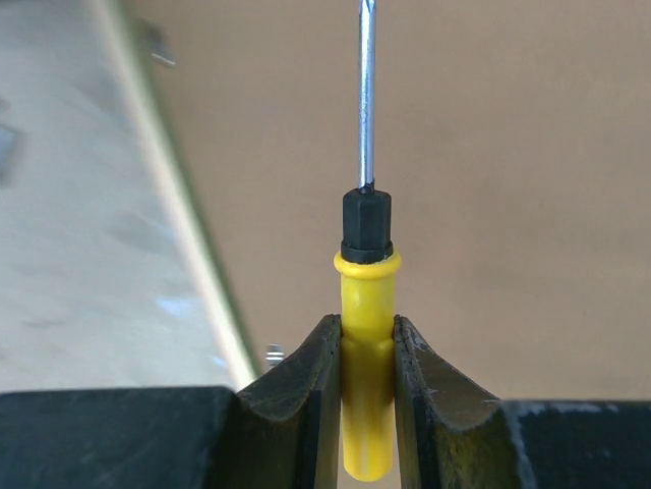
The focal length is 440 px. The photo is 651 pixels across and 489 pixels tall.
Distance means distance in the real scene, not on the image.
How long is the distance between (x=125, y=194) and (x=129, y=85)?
0.208ft

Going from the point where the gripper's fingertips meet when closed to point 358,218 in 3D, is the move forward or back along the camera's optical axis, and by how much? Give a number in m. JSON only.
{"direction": "back", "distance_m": 0.031}

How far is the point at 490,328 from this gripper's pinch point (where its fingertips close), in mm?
113

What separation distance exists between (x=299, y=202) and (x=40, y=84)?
174 mm

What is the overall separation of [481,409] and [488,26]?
7.43 inches

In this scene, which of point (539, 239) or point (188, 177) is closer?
point (539, 239)

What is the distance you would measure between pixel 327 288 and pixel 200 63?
13.7 cm

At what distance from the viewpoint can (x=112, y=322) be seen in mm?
308

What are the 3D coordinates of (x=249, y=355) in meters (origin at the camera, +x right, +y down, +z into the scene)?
(-0.045, 0.067, 0.275)

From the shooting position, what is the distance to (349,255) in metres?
0.120

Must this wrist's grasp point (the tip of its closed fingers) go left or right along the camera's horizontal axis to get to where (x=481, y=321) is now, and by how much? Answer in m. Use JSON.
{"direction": "right", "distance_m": 0.069}

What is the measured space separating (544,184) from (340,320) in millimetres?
137

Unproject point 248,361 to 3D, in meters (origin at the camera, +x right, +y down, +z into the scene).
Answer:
(-0.046, 0.071, 0.276)

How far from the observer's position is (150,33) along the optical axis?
246mm

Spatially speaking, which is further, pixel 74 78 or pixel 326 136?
pixel 74 78

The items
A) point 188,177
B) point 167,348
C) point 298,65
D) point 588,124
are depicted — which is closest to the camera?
point 588,124

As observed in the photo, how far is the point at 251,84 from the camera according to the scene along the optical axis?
0.772 feet

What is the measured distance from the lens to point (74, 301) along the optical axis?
0.312 meters

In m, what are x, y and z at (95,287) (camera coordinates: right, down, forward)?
(-0.149, 0.028, 0.305)

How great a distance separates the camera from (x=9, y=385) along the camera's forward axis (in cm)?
34.6

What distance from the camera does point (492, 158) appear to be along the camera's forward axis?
0.211 meters

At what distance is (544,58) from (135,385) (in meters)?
0.318

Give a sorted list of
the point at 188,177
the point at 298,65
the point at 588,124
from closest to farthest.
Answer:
the point at 588,124 < the point at 298,65 < the point at 188,177

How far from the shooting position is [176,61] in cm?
24.4

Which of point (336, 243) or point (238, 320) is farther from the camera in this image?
point (238, 320)

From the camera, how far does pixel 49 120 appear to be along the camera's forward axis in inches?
11.22

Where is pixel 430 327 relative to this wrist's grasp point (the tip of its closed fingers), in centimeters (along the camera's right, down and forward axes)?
(4.3, 1.8, 9.2)
